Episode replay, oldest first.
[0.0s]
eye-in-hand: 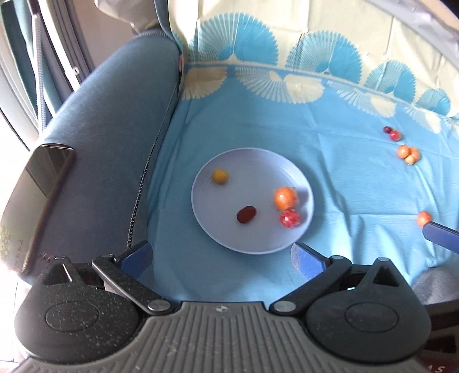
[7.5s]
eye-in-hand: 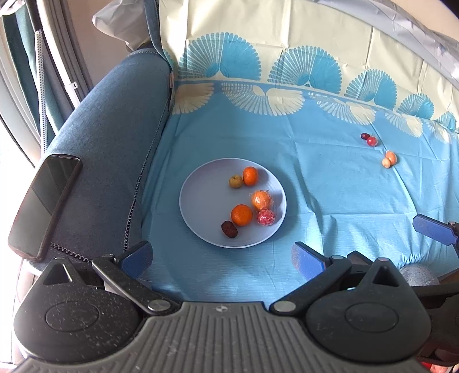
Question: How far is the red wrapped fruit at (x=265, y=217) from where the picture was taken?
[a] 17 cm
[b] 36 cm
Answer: b

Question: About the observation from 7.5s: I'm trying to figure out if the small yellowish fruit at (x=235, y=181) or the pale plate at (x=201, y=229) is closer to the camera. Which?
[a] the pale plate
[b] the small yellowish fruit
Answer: a

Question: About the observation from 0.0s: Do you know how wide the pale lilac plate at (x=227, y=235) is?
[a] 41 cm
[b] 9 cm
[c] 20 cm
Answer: c

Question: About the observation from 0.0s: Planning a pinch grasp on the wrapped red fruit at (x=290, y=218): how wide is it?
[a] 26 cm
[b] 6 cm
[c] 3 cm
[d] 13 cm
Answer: c

